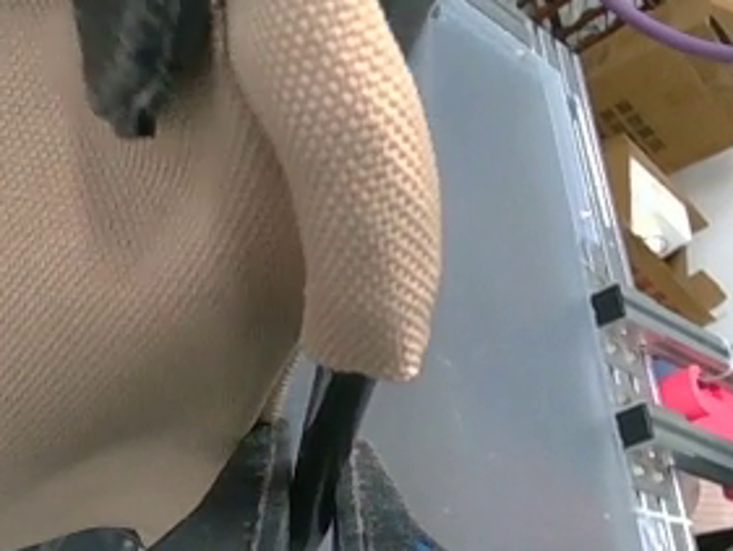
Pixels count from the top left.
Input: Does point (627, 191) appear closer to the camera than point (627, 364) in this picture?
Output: no
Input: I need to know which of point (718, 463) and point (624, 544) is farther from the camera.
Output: point (718, 463)
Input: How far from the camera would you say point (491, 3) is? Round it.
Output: 96 cm
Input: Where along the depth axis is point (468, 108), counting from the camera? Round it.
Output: 84 cm
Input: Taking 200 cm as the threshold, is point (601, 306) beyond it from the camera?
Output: no
